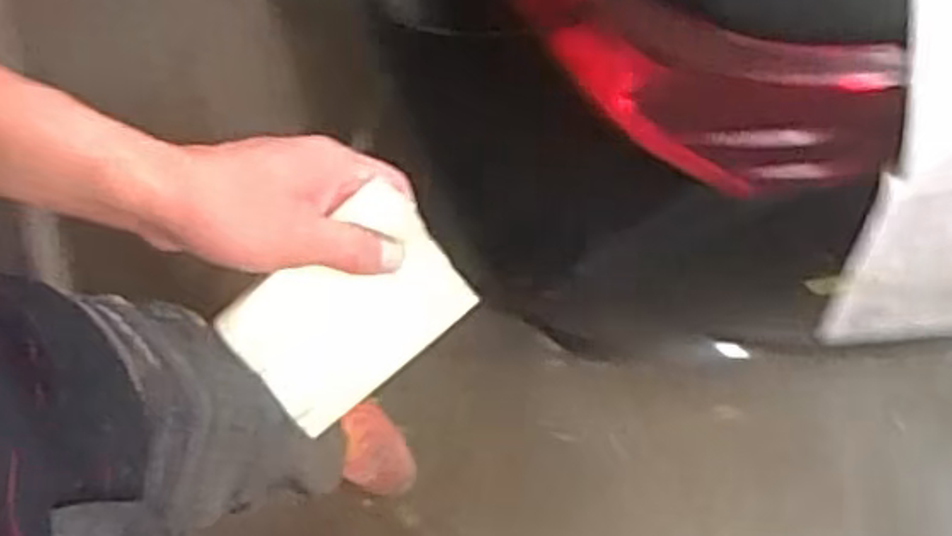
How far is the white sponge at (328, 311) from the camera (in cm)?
54.9
